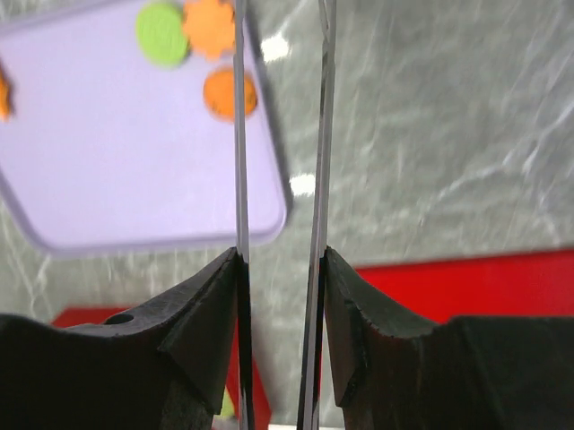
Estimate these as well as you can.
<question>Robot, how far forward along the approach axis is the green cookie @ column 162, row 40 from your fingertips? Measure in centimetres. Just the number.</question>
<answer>19.1</answer>
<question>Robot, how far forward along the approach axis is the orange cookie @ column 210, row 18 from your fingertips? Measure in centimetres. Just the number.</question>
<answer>18.3</answer>
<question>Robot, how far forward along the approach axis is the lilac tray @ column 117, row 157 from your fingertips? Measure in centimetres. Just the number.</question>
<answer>17.0</answer>
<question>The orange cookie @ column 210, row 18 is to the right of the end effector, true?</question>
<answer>no</answer>
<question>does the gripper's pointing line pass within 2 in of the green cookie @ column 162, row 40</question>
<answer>no</answer>
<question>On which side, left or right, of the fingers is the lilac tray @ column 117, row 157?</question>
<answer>left</answer>
